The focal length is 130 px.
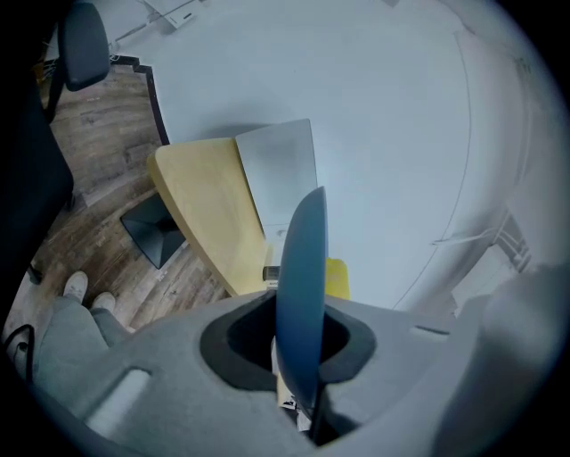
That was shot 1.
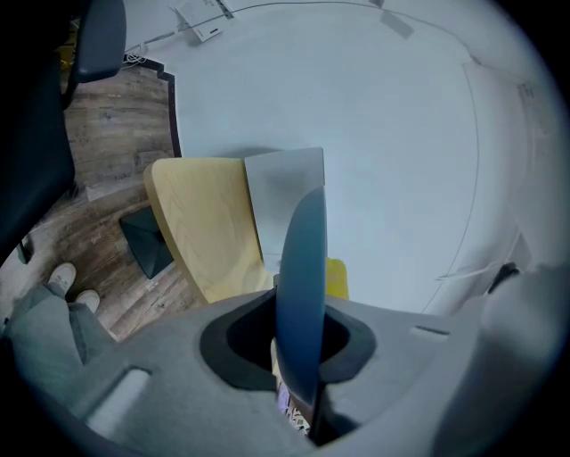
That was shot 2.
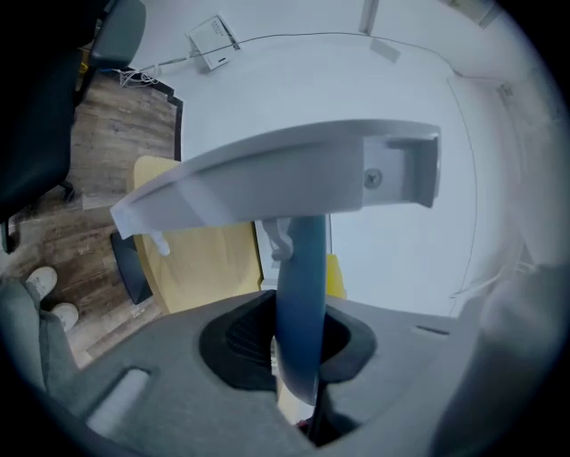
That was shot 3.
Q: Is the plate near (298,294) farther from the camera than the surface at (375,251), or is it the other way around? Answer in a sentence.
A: Ranking the plate near (298,294) and the surface at (375,251) by depth, the farther comes out as the surface at (375,251).
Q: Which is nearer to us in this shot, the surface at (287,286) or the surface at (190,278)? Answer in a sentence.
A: Comparing the surface at (287,286) with the surface at (190,278), the nearer to the camera is the surface at (287,286).
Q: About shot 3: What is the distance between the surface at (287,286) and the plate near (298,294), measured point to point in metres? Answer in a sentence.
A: The straight-line distance between the surface at (287,286) and the plate near (298,294) is 0.010 m.
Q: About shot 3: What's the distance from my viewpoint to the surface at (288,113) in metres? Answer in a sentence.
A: The distance from the camera to the surface at (288,113) is 0.579 m.
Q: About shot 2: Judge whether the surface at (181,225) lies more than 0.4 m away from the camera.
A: No
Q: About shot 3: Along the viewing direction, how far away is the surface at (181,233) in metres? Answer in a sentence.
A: Along the camera's viewing axis, the surface at (181,233) is 0.178 m out.
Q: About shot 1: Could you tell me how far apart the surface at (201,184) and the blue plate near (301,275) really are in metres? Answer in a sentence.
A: In the real scene, the surface at (201,184) and the blue plate near (301,275) are separated by 0.284 m, point to point.
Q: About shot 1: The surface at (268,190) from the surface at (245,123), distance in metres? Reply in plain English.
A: Straight-line distance, the surface at (268,190) to the surface at (245,123): 0.451 m.
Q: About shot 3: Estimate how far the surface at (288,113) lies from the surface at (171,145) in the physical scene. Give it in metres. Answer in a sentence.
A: The distance of the surface at (171,145) from the surface at (288,113) is about 0.867 m.
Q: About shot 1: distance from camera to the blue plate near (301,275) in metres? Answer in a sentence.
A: The blue plate near (301,275) sits 0.085 m from the camera.
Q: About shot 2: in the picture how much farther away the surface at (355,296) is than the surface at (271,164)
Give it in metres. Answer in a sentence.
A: Depth-wise, the surface at (355,296) exceeds the surface at (271,164) by 0.552 m.
